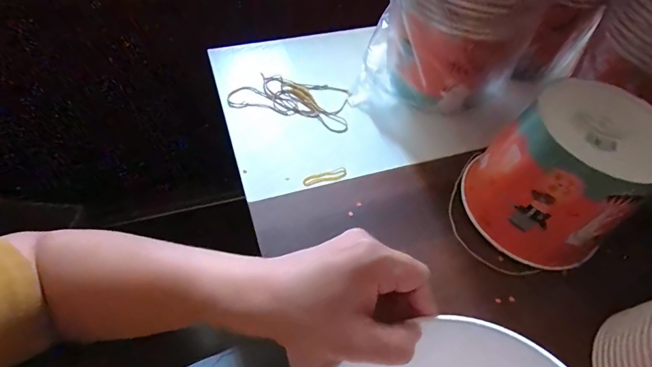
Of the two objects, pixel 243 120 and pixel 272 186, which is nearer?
pixel 272 186

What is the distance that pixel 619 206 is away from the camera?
33.4 cm

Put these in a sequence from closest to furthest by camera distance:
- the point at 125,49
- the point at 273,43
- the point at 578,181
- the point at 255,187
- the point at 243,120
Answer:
1. the point at 578,181
2. the point at 125,49
3. the point at 255,187
4. the point at 243,120
5. the point at 273,43

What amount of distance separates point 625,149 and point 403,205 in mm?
212

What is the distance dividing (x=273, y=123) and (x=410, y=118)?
18.5cm

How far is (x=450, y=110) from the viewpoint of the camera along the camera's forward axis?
0.519 meters

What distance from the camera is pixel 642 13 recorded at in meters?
0.407

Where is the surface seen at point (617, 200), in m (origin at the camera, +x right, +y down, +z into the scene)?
(0.251, 0.014, 0.331)

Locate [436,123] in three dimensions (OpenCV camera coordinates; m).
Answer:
(0.151, -0.082, 0.526)

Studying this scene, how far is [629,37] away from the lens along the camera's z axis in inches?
16.62

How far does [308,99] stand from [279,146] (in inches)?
3.66

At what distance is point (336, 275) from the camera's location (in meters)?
0.220

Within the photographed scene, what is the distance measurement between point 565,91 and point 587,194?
10.1 centimetres

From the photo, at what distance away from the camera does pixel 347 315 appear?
8.48 inches

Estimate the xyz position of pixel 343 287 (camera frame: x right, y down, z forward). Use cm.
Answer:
(1.0, 5.9, 21.7)

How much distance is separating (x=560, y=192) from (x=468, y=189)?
0.355 feet

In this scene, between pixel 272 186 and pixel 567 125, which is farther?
pixel 272 186

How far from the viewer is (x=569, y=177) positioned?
339 millimetres

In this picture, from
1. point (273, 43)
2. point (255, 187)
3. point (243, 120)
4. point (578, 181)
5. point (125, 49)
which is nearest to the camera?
point (578, 181)

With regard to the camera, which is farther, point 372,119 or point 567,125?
point 372,119

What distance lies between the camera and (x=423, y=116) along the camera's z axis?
0.522 meters

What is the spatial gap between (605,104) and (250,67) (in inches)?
18.29

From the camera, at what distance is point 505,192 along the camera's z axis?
38.8 centimetres
